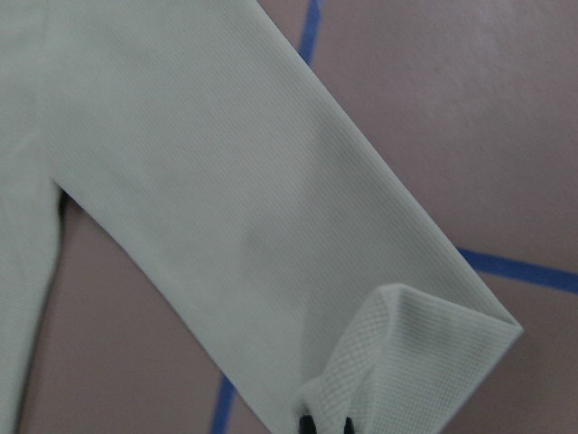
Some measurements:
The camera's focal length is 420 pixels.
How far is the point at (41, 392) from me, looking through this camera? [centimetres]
27.1
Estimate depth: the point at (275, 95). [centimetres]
26.1
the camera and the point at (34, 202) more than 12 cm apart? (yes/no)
yes
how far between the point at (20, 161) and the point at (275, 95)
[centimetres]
18.7
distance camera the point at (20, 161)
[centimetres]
29.3
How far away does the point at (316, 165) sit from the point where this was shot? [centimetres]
25.0
